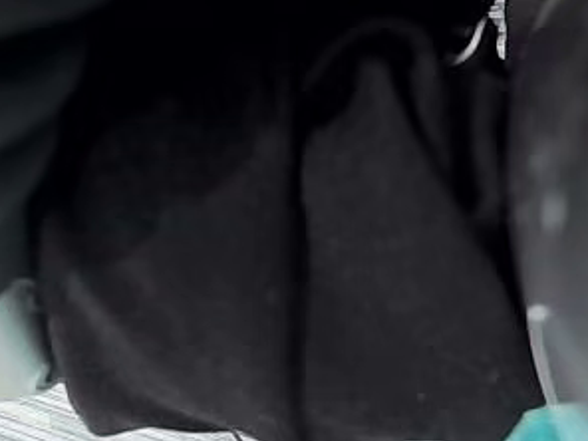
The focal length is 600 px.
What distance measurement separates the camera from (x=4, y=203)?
0.078 meters

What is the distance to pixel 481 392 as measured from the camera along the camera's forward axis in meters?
0.104

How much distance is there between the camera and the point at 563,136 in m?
0.108

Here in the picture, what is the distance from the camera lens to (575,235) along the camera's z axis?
10.4 centimetres

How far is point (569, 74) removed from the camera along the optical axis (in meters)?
0.111

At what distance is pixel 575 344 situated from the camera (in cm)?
10.4

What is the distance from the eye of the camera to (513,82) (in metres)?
0.122

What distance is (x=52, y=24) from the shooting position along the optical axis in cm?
8.9
